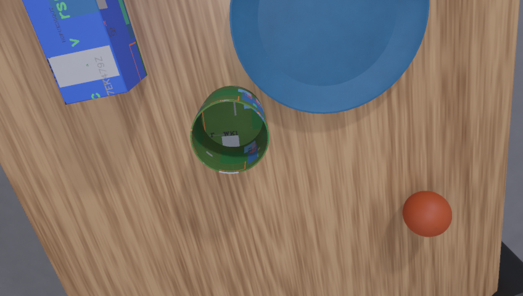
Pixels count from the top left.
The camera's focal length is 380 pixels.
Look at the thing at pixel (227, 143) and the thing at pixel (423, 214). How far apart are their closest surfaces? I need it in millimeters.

172

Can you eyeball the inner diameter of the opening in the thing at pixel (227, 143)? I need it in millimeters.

65

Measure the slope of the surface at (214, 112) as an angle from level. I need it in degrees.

0

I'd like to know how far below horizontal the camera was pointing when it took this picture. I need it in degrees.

67

